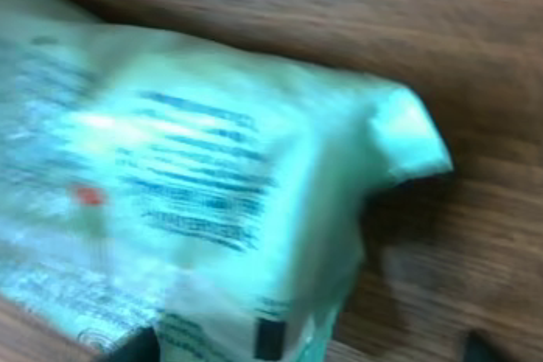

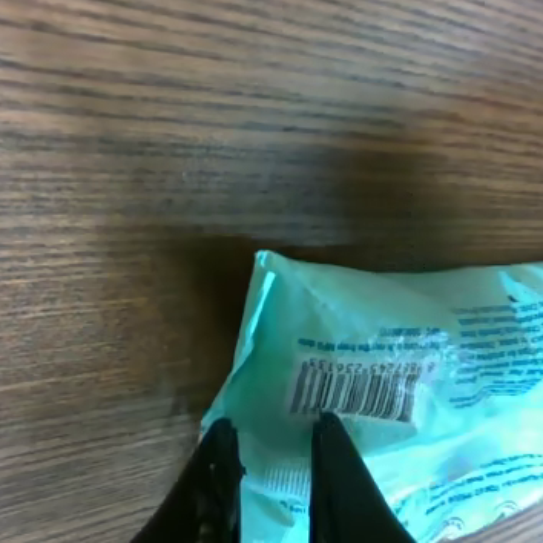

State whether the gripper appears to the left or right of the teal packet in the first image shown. Right
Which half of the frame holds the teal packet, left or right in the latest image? Right
